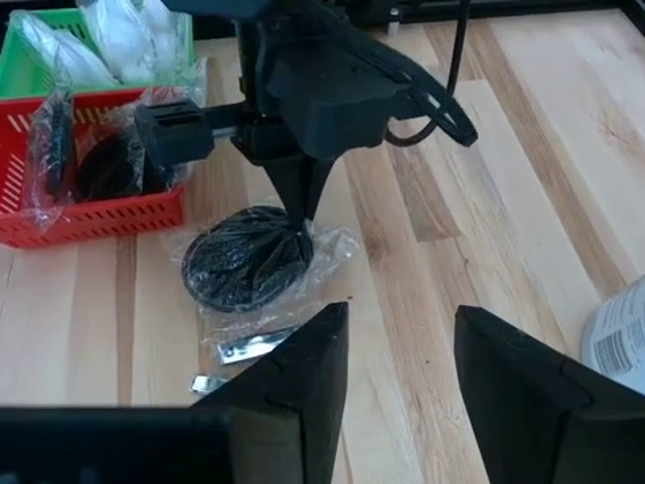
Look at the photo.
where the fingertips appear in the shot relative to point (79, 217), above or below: Below.
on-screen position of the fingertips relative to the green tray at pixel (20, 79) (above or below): Below.
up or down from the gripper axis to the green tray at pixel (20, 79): Up.
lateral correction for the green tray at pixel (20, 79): Left.
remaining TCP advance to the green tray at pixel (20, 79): 11.4 in.
